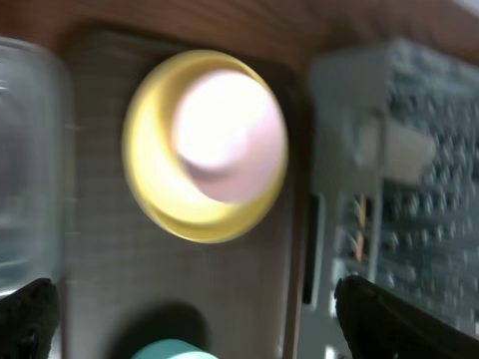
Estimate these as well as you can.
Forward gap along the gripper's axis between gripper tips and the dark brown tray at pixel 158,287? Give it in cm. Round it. 18
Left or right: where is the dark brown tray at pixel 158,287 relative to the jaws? left
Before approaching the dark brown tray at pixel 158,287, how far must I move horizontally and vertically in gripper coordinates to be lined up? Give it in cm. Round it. left 4, then down 17
